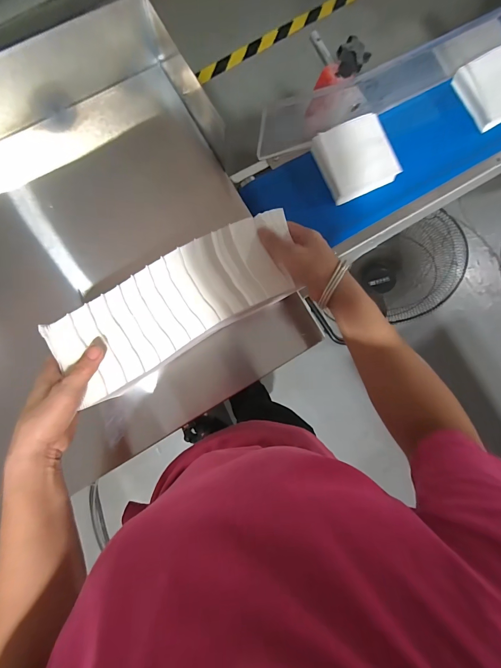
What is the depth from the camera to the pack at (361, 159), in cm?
48.9
